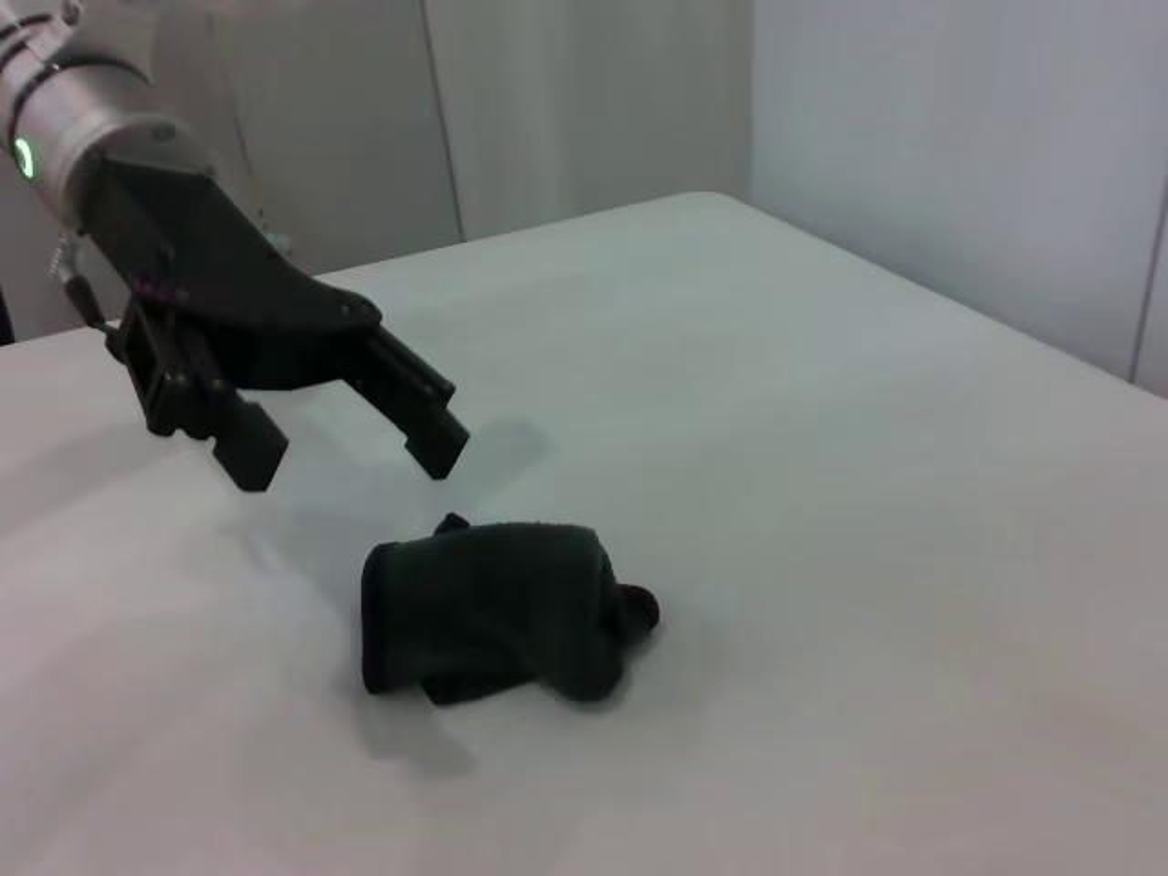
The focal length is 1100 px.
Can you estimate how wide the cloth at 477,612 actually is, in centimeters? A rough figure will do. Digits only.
6
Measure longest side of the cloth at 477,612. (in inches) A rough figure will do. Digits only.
4
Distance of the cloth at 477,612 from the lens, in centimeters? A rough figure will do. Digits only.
40
